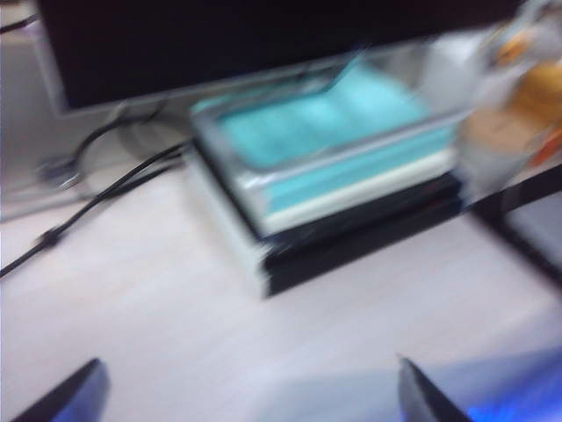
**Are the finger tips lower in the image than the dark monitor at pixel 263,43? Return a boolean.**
True.

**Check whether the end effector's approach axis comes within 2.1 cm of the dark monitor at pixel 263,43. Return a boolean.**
false

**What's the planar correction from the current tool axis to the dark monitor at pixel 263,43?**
It's 14 mm left and 41 mm up.

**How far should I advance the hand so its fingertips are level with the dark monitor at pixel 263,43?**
I'd say 294 mm.

